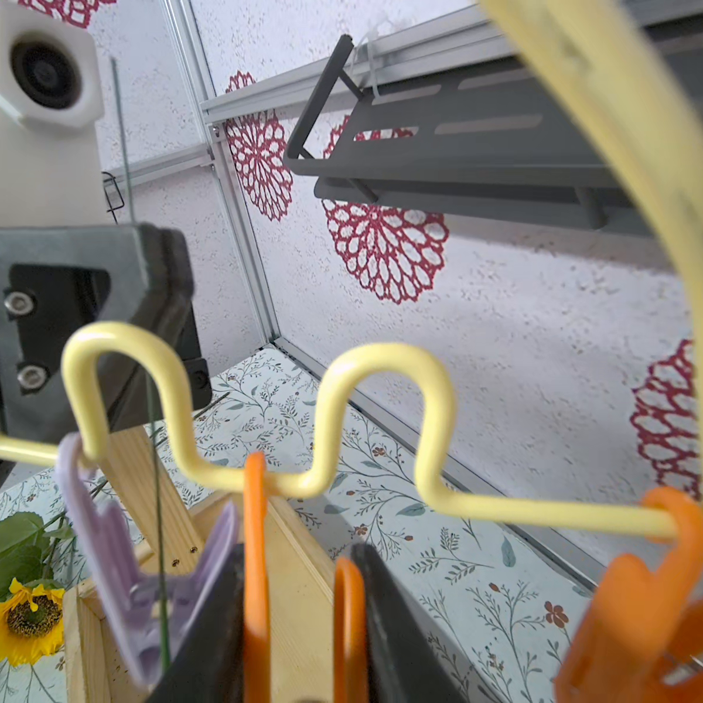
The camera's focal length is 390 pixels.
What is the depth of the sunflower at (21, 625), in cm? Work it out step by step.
Real size ≈ 7.9 cm
Edge pixels: (21, 664), (23, 586)
Apparent size = √((23 - 21)² + (664 - 586)²) = 78 px
Depth = focal length · real size / apparent size = 390 · 7.9 / 78 = 39.5 cm
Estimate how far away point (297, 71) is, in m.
0.420
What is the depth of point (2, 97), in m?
0.131
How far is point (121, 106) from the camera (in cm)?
62.9
